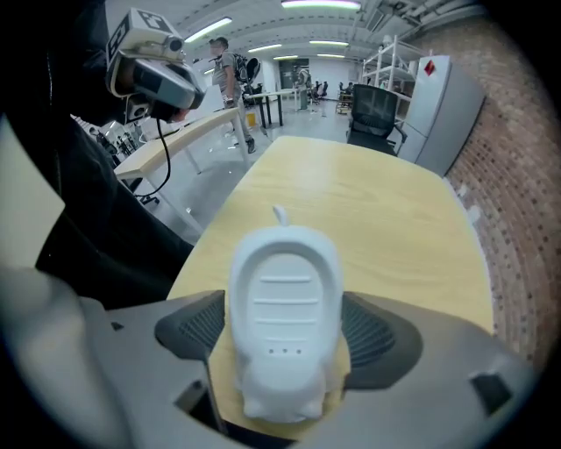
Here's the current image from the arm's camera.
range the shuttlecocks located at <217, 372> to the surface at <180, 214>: not in view
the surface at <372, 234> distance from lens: 15.9 centimetres
